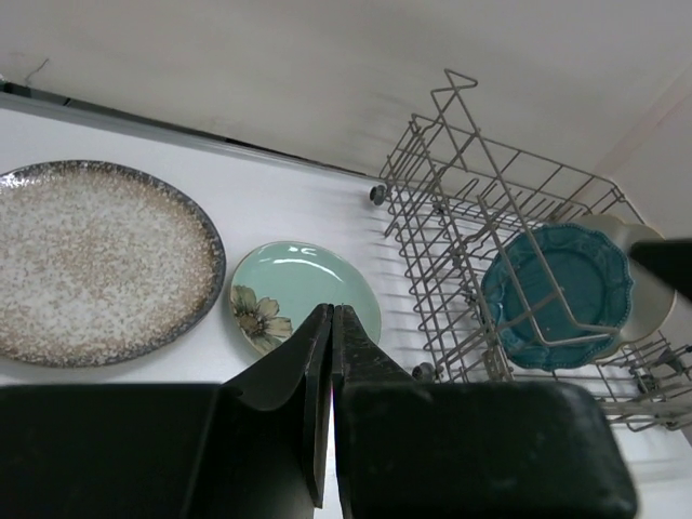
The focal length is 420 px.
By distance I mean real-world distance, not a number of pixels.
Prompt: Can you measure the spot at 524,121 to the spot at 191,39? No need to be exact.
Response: Roughly 584 millimeters.

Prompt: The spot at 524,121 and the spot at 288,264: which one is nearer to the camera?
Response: The spot at 288,264.

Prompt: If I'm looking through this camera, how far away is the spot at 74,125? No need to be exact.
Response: Roughly 570 millimeters.

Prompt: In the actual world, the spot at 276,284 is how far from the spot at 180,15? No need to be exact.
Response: Roughly 369 millimeters.

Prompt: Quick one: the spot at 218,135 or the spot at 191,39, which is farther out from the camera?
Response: The spot at 218,135.

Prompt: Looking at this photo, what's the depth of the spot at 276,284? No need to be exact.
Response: Roughly 537 millimeters.

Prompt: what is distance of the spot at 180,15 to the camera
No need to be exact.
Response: Roughly 540 millimeters.

